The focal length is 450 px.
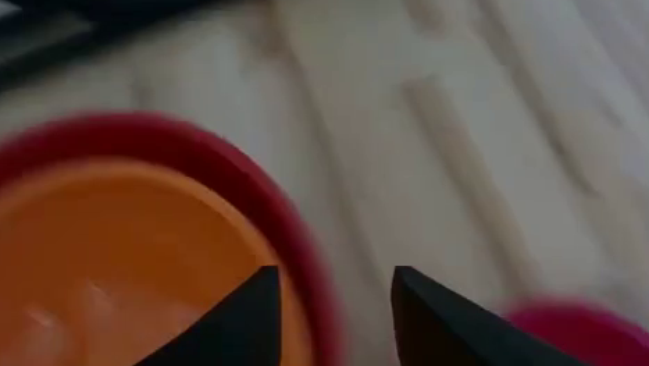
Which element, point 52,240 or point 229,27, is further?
point 229,27

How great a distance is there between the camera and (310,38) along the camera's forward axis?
362mm

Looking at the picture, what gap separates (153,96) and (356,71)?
16.2 centimetres

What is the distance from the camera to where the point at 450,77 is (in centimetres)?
33.9

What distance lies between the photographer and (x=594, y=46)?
33.5cm

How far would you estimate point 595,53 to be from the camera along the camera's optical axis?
0.33m

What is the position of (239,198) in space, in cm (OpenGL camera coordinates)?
(-4.1, -0.7, -21.5)

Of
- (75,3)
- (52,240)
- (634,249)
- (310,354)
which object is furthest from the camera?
(75,3)

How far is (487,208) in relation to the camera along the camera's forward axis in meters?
0.30

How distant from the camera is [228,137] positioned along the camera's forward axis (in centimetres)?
34.0

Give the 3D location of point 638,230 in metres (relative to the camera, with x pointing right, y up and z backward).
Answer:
(0.193, -0.029, -0.290)

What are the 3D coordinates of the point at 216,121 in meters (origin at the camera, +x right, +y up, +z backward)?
(-0.084, 0.047, -0.345)

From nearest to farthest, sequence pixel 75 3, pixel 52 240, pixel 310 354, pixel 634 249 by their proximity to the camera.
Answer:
pixel 310 354 < pixel 52 240 < pixel 634 249 < pixel 75 3

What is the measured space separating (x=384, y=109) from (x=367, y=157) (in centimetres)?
4.0

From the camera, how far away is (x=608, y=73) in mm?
328

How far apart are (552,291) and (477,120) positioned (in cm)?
12.2

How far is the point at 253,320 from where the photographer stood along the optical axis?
0.07 meters

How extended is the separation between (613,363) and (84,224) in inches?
11.52

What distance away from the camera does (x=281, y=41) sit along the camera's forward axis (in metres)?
0.36

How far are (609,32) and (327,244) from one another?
249 millimetres

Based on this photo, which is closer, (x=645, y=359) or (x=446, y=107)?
(x=645, y=359)

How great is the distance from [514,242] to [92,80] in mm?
347
